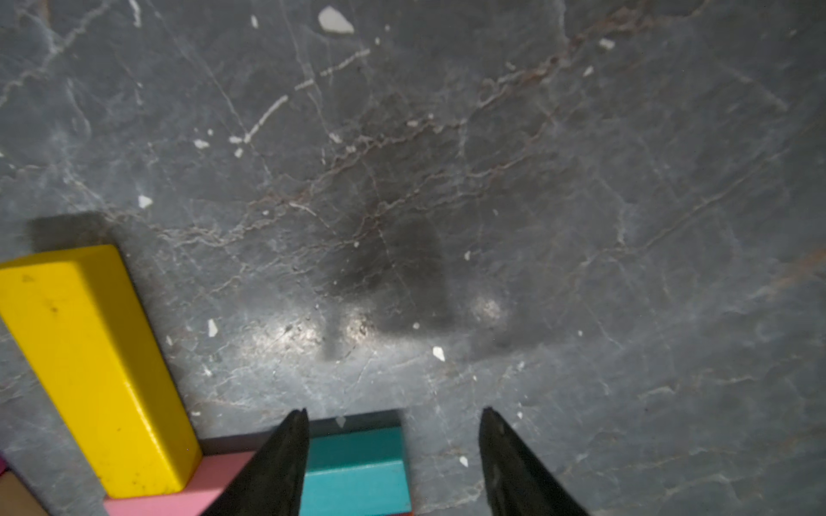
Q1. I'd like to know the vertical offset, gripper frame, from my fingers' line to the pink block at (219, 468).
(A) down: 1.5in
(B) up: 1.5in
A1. (A) down: 1.5in

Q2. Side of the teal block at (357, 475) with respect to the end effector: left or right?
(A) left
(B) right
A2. (A) left

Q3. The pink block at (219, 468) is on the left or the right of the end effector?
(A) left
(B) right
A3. (A) left

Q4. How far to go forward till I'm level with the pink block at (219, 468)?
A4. 0.3in

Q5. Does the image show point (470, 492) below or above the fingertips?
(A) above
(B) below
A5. (B) below

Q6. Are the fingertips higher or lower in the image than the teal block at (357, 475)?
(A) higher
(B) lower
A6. (A) higher

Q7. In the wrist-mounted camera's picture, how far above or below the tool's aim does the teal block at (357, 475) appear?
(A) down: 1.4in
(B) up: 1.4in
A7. (A) down: 1.4in

